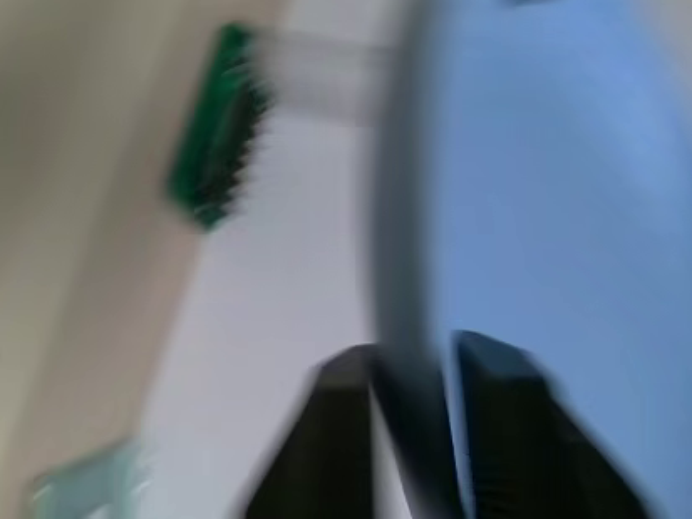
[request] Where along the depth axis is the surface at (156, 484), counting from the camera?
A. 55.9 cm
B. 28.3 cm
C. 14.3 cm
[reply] A
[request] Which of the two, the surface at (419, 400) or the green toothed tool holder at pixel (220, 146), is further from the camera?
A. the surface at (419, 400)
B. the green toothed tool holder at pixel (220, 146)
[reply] B
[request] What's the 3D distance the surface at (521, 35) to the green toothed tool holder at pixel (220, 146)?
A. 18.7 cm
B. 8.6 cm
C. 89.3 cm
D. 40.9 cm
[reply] D
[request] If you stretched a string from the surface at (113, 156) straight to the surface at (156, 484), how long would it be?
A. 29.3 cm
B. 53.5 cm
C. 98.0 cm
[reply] A
